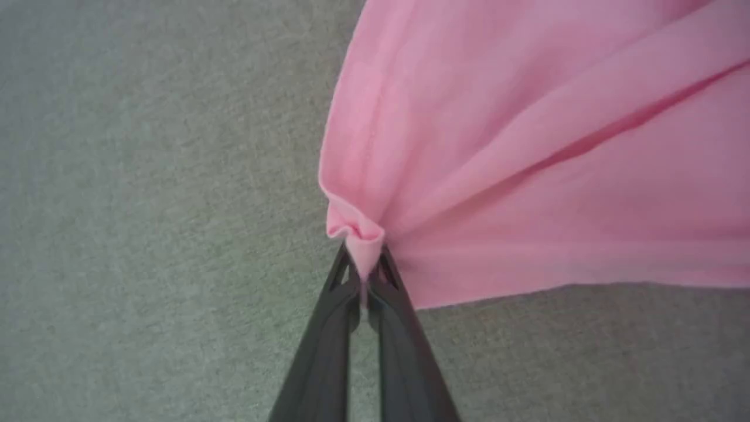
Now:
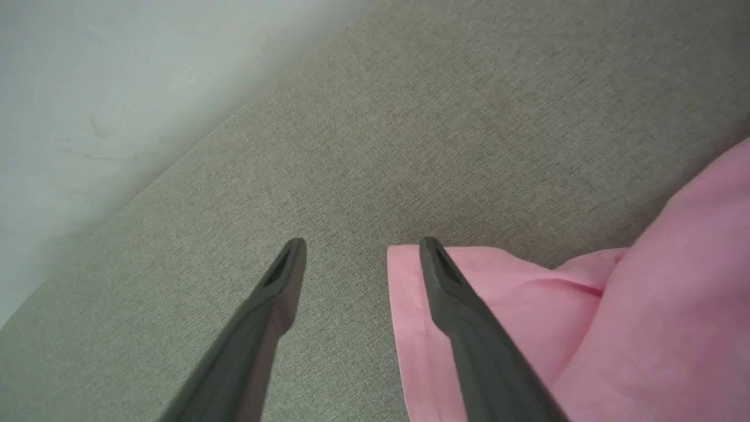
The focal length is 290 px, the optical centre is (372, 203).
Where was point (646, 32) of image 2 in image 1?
out of view
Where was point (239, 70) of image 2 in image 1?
out of view
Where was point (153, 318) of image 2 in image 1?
[197, 83]
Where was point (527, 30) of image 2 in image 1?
out of view
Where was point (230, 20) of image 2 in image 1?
out of view
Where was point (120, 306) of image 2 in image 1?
[146, 65]
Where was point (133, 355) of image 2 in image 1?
[156, 129]
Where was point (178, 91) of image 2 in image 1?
out of view
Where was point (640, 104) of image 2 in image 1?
out of view
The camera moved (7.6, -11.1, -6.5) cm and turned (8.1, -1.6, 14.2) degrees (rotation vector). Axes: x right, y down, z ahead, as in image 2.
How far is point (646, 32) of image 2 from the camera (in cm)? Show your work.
Match in image 1: out of view, so can't triangulate
Depth ≈ 20.0 cm
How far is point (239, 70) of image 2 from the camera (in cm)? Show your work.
Match in image 1: out of view, so can't triangulate
Depth ≈ 33.9 cm
